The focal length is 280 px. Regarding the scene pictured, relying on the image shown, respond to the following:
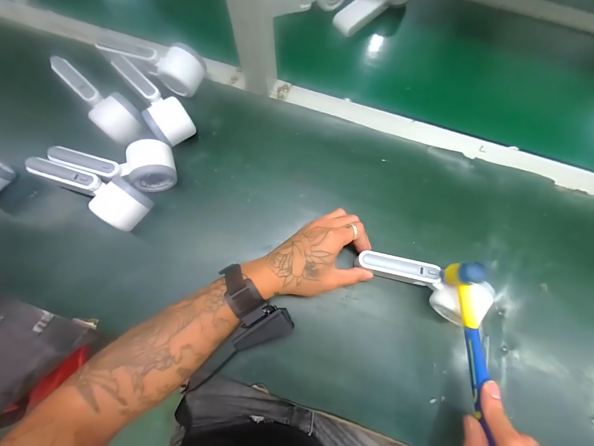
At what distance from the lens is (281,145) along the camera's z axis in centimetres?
42.9

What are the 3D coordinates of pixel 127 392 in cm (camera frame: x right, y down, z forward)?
(-16.7, 16.8, 27.6)

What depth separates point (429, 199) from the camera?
412 millimetres

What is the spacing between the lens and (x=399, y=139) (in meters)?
0.431

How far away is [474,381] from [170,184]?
0.437 meters

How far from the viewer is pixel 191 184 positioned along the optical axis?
41.5cm

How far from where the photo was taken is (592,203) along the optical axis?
0.412 m

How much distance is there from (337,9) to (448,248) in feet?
1.465

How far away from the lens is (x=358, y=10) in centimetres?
48.5

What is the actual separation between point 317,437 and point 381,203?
14.56 inches

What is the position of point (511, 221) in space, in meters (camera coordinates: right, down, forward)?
(0.308, -0.001, 0.401)

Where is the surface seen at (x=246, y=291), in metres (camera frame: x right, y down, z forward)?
(-0.057, 0.077, 0.314)

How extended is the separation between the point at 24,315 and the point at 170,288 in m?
0.311

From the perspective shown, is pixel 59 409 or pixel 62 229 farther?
pixel 62 229

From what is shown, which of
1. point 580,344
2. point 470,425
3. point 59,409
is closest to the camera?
point 59,409

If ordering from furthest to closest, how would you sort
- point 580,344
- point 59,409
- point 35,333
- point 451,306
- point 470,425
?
point 35,333, point 580,344, point 451,306, point 470,425, point 59,409

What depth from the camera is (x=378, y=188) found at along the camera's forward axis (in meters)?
0.417

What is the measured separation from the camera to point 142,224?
38.5 centimetres

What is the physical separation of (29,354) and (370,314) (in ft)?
1.850

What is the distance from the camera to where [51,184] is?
38.8 cm

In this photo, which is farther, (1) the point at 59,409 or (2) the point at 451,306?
(2) the point at 451,306

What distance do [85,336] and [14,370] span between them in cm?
10.1

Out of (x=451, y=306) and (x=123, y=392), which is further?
(x=451, y=306)
